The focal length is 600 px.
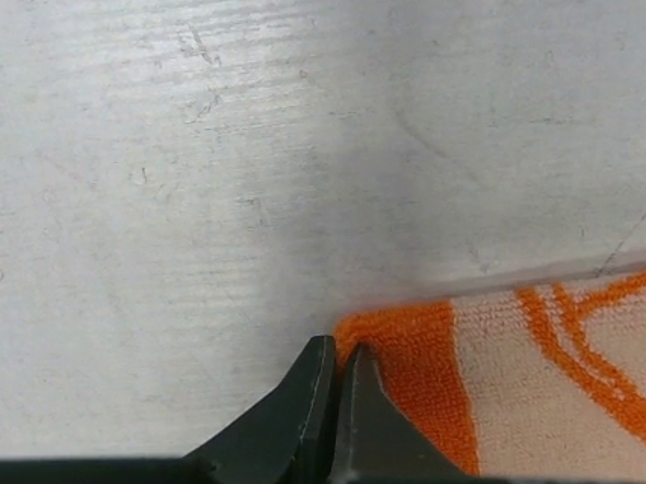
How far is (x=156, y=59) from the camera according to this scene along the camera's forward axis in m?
0.136

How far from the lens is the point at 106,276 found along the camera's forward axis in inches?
6.03

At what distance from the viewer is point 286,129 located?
0.455 ft

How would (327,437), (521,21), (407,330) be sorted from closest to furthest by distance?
1. (327,437)
2. (521,21)
3. (407,330)

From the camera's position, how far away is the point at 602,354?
14.8 centimetres

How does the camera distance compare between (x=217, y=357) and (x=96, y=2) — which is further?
(x=217, y=357)

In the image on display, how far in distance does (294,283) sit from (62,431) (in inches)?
3.23

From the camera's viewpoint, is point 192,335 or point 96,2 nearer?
point 96,2

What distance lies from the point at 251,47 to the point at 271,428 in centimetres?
8.4

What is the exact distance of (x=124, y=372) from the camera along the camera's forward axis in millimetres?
162

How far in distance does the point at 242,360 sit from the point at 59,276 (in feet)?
0.167

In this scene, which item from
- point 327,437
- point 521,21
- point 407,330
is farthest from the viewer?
point 407,330

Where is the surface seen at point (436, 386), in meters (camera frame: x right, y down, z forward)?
(0.030, 0.038, 0.154)

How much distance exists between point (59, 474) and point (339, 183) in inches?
4.46

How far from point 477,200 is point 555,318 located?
0.122ft

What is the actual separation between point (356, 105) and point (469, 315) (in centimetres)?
5.9

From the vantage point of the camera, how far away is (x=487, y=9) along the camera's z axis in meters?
0.128

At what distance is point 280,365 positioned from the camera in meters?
0.158

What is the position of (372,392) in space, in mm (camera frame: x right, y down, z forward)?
(9, 27, 104)

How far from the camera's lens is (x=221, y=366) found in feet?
0.523

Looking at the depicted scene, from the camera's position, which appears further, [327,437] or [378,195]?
[378,195]

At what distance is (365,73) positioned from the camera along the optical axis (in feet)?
0.439

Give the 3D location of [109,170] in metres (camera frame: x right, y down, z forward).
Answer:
(-0.050, -0.017, 0.144)
